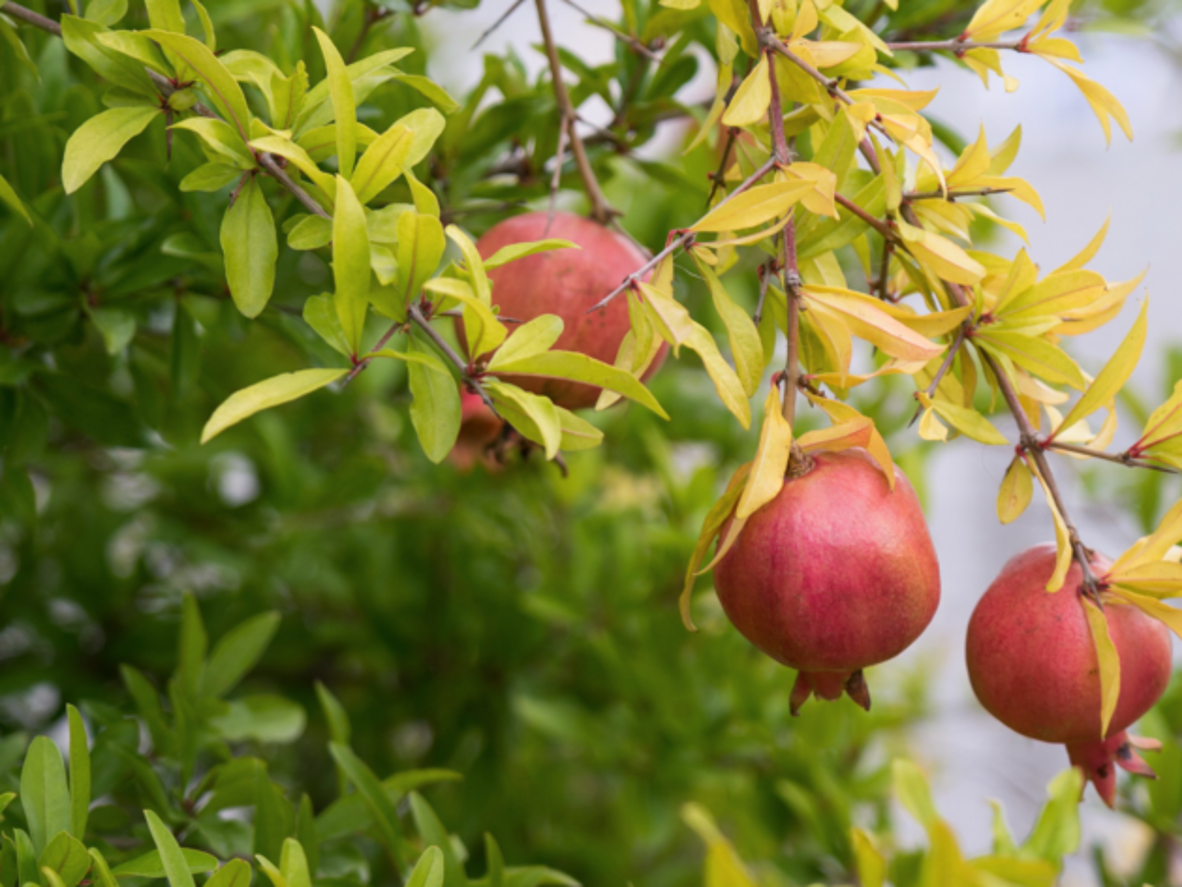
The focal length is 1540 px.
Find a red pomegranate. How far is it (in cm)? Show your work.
Pixel: (833, 575)
Endpoints: (793, 713), (867, 453)
Size in the image = sqrt((867 - 793)^2 + (713 - 453)^2) = 270 px
Real size: about 8.8 cm
Depth = focal length * real size / size in the image = 1540 * 8.8 / 270 = 50.2 cm
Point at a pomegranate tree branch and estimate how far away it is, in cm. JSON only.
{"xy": [792, 218], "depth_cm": 52.1}
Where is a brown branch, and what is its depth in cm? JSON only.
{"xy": [559, 70], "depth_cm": 61.8}
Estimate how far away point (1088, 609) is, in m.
0.513
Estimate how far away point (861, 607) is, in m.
0.496
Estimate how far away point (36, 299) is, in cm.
67.4
